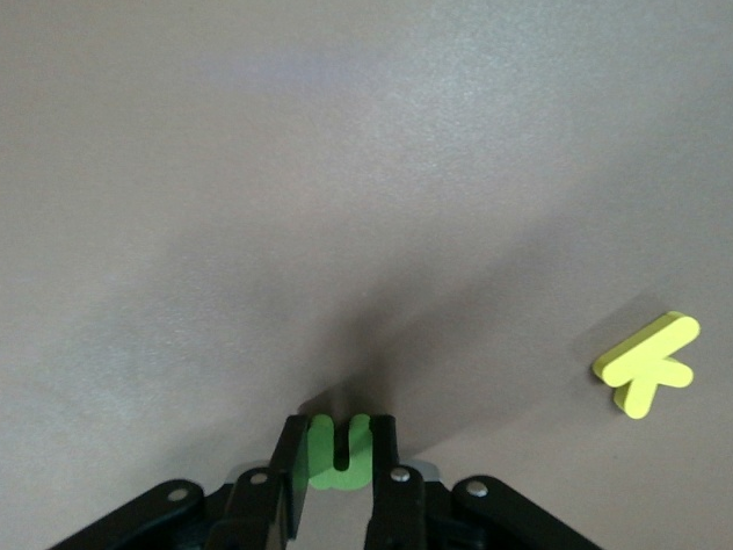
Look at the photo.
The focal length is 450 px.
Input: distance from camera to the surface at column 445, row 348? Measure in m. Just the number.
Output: 0.153
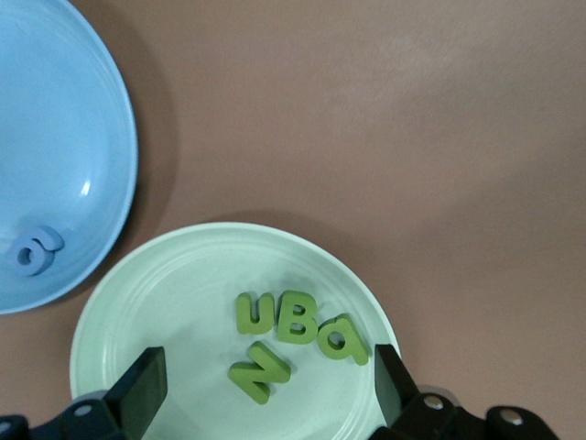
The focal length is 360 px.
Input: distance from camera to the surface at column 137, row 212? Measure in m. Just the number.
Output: 0.225
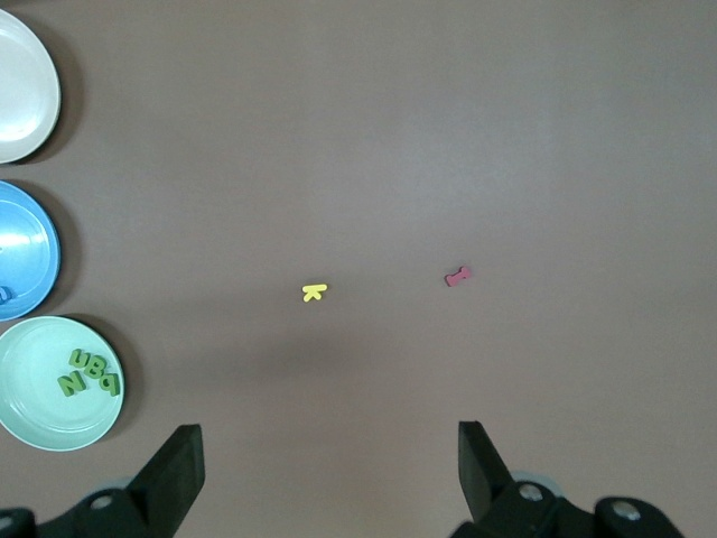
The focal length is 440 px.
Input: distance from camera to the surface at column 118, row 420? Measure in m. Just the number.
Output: 0.638
